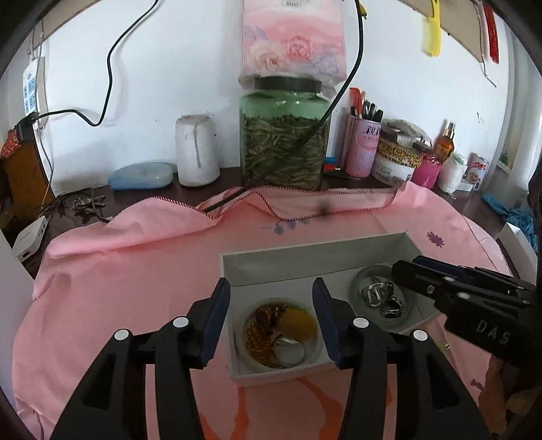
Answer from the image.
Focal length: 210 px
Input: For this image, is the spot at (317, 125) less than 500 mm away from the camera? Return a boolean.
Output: true
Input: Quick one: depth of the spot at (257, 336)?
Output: The estimated depth of the spot at (257, 336) from the camera is 138 mm.
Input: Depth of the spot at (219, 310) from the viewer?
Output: The spot at (219, 310) has a depth from the camera of 91 mm.
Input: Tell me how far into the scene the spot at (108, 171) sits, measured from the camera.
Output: Looking through the camera, the spot at (108, 171) is about 334 mm away.
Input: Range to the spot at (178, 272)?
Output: The photo places the spot at (178, 272) at a depth of 194 mm.
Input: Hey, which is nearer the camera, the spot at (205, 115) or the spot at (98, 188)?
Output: From the camera's viewpoint, the closer of the spot at (205, 115) and the spot at (98, 188) is the spot at (205, 115).
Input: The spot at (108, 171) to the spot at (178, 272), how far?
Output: The spot at (108, 171) and the spot at (178, 272) are 339 mm apart.
